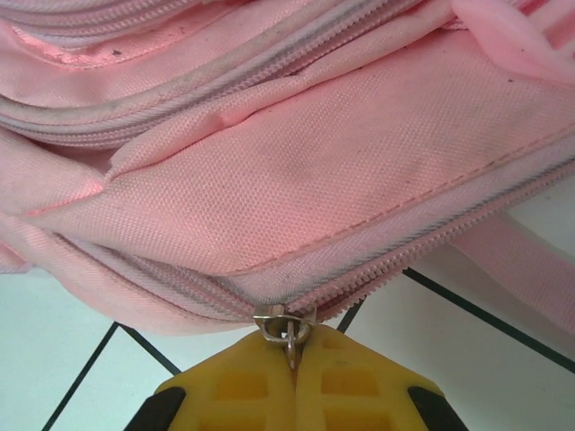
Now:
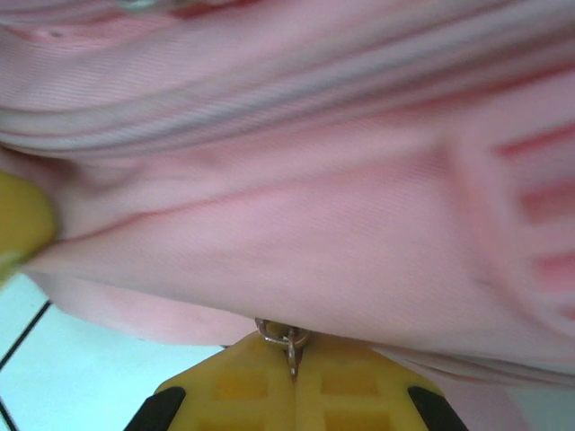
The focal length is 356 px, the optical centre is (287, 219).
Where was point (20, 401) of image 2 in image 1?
out of view
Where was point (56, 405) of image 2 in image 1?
out of view
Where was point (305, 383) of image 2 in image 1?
on the gripper
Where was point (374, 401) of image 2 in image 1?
on the gripper
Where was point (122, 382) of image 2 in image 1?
[27, 345]
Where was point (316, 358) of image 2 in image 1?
on the gripper
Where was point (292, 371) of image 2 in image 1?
on the gripper
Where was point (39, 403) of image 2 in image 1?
out of view
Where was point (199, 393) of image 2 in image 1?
on the gripper
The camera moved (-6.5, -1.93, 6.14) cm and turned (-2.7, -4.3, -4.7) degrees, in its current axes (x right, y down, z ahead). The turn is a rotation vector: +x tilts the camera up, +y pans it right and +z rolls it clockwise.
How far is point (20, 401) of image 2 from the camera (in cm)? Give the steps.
Same point in image 1: out of view, so can't triangulate
Depth ≈ 16.0 cm
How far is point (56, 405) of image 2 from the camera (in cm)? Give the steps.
Same point in image 1: out of view, so can't triangulate
Depth ≈ 15.4 cm
